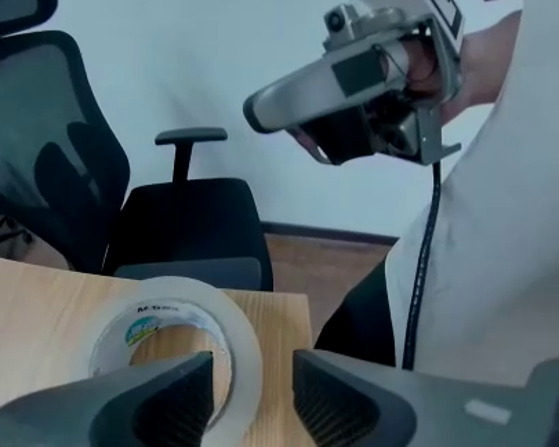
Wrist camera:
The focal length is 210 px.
As for pixel (x=330, y=398) and pixel (x=214, y=185), the farther away is pixel (x=214, y=185).
As for pixel (x=251, y=104) and pixel (x=158, y=68), the farther away is pixel (x=158, y=68).
As for pixel (x=318, y=409) and pixel (x=232, y=221), the farther away is pixel (x=232, y=221).
Pixel (x=287, y=209) has a depth from the camera of 112.1 cm.
